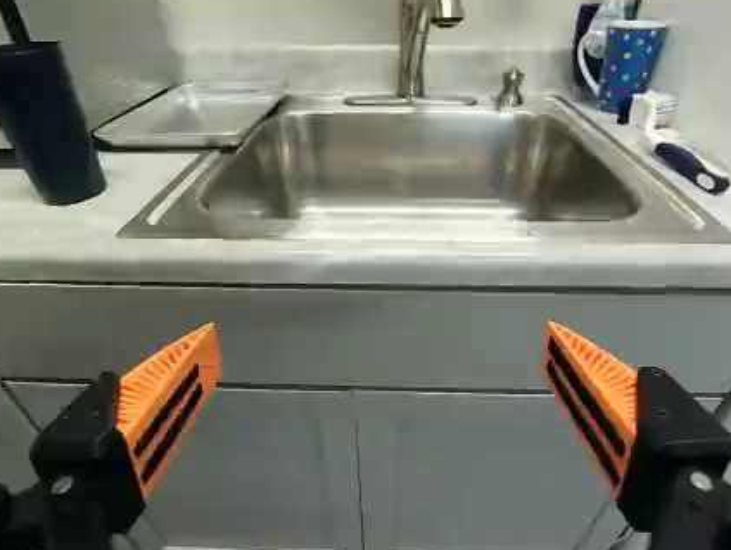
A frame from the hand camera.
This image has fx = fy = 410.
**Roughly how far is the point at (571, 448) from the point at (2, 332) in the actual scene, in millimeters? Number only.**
718

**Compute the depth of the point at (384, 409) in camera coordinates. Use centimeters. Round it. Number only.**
53

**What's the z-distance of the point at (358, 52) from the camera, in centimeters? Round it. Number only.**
80

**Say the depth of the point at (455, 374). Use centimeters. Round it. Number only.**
48

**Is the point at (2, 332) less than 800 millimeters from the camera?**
Yep

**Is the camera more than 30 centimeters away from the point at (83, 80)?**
Yep

